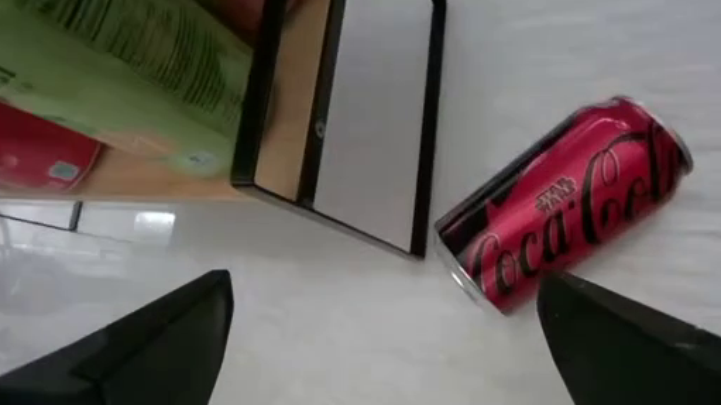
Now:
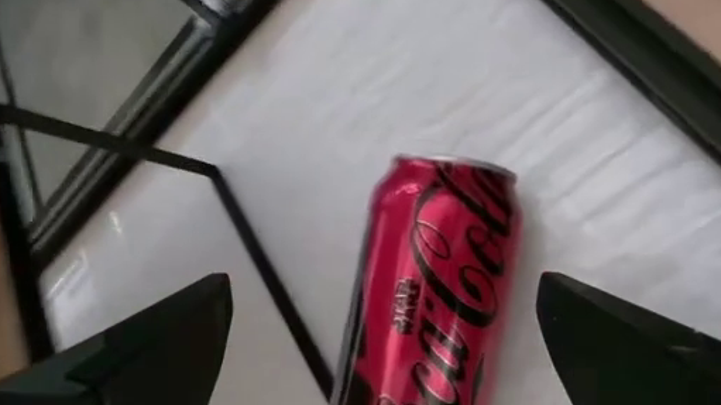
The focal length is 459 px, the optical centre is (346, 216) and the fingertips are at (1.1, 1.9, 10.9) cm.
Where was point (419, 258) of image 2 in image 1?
[589, 173]
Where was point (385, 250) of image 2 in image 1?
[569, 151]
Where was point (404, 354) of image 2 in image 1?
[528, 221]
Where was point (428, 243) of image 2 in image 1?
[603, 168]
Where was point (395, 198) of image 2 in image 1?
[602, 122]
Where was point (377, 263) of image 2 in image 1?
[554, 155]
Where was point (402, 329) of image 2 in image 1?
[540, 206]
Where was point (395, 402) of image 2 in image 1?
[499, 244]
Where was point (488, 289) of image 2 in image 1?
[612, 225]
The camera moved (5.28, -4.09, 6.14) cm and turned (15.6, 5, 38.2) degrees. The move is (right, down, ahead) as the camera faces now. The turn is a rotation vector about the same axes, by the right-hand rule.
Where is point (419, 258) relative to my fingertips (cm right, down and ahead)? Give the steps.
Same point in image 1: (589, 173)
Lens distortion: small
With the camera's turn undone = (589, 173) rotated by (-15.6, -5, -38.2) degrees = (502, 169)
Shift in y = 169 − 258 = -89 px
Pixels from centre = 169 − 216 = -47 px
Depth = (focal length × move down − pixels from centre × move ahead) ÷ shift = (459 × (-4.09) − (-47) × 6.14) ÷ (-89) = (-1877.31 − (-288.58)) ÷ (-89) = -1588.73 ÷ (-89) = 17.9 cm
Right of the camera = (x − centre x) × depth ÷ focal length = (419 − 346) × 17.9 ÷ 459 = 2.8 cm
Down from the camera = (y − centre y) × depth ÷ focal length = (258 − 216) × 17.9 ÷ 459 = 1.6 cm
Offset = (right, down, depth) − fingertips = (2.8, 1.6, 17.9) − (1.1, 1.9, 10.9) = (1.7, -0.3, 7.0) cm
Between the fingers? no
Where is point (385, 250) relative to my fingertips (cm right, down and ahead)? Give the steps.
Same point in image 1: (569, 151)
Lens distortion: small
With the camera's turn undone = (569, 151) rotated by (-15.6, -5, -38.2) degrees = (474, 165)
Shift in x = 474 − 385 = 89 px
Pixels from centre = 474 − 346 = 128 px
Depth = (focal length × move right − pixels from centre × move ahead) ÷ shift = (459 × 5.28 − 128 × 6.14) ÷ 89 = (2423.52 − 785.92) ÷ 89 = 1637.6 ÷ 89 = 18.4 cm
Right of the camera = (x − centre x) × depth ÷ focal length = (385 − 346) × 18.4 ÷ 459 = 1.6 cm
Down from the camera = (y − centre y) × depth ÷ focal length = (250 − 216) × 18.4 ÷ 459 = 1.4 cm
Offset = (right, down, depth) − fingertips = (1.6, 1.4, 18.4) − (1.1, 1.9, 10.9) = (0.5, -0.5, 7.5) cm
Between the fingers? no
